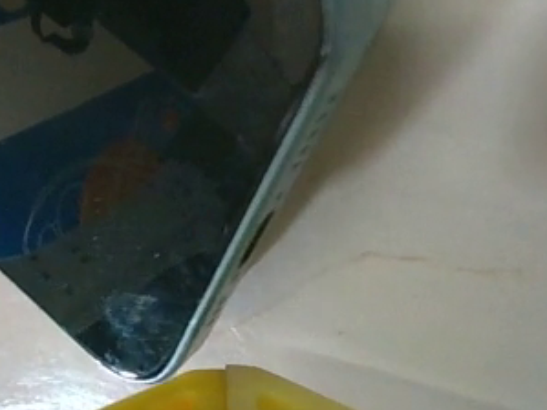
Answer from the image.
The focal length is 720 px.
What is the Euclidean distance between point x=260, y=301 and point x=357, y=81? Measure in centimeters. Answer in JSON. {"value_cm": 3.8}
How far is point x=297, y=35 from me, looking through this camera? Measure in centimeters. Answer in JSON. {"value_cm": 7.0}
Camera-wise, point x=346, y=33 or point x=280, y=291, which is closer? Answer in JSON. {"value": "point x=346, y=33"}
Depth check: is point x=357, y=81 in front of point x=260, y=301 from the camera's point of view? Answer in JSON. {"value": true}
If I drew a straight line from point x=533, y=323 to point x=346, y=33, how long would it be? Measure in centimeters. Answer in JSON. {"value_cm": 4.3}
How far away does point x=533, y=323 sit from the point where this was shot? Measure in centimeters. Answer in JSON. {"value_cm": 9.0}
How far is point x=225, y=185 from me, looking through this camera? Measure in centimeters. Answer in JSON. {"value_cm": 8.2}
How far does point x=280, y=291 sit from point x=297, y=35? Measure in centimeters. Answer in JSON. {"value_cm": 4.6}
